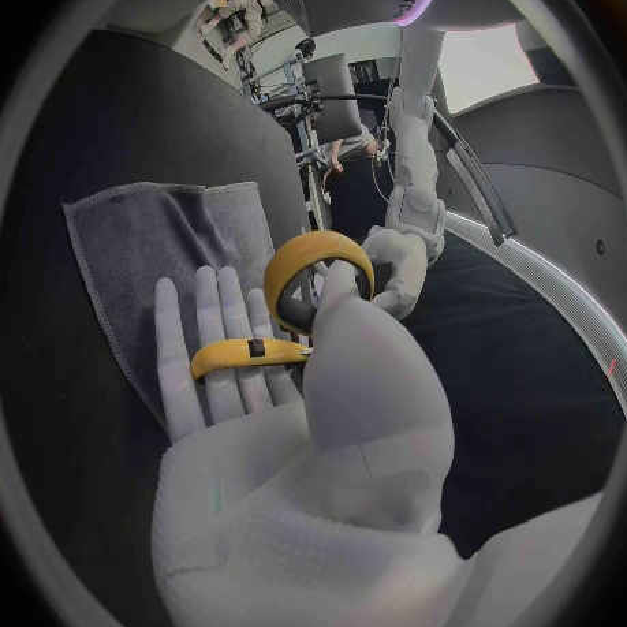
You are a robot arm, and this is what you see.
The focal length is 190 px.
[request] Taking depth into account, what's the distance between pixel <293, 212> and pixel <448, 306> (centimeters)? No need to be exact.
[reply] They're about 114 cm apart.
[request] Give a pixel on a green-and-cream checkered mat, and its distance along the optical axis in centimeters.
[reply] This photo doesn't show any green-and-cream checkered mat.
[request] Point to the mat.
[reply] <153, 239>
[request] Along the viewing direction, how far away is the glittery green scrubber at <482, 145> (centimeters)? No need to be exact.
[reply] I can't see the glittery green scrubber here.
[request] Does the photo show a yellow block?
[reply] No
